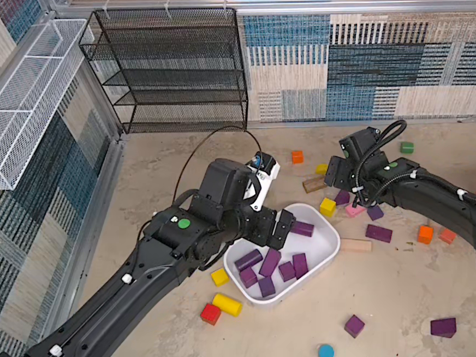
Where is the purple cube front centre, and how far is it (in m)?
(354, 326), 0.845 m
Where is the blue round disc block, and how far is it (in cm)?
(326, 352), 81.5 cm
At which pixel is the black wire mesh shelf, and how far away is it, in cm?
(143, 57), 108.0 cm
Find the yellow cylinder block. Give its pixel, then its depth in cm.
(233, 307), 87.2 cm
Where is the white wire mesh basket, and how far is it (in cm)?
(1, 146), 72.6 cm
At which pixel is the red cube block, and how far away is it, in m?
(210, 313), 0.871 m
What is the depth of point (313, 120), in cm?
126.4
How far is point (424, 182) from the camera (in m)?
0.66
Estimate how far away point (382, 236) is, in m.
0.99
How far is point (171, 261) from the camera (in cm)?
50.1
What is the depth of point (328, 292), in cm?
92.1
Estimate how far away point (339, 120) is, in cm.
127.8
